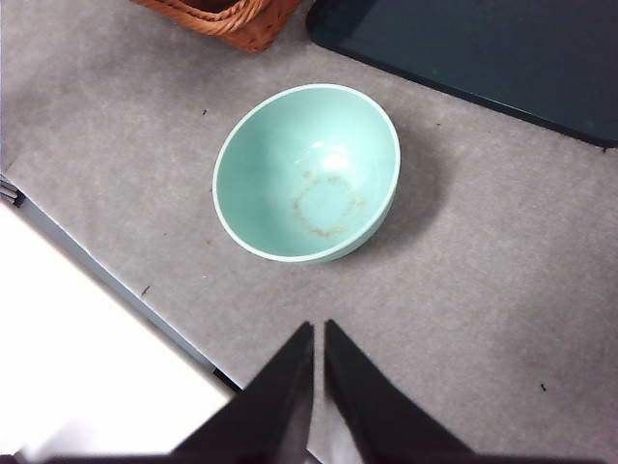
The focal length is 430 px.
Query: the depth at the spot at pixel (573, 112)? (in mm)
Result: Approximately 281 mm
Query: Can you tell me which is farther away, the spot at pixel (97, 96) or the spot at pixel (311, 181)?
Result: The spot at pixel (97, 96)
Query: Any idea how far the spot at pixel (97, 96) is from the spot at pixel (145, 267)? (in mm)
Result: Approximately 196 mm
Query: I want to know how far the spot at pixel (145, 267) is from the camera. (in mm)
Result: Approximately 340 mm
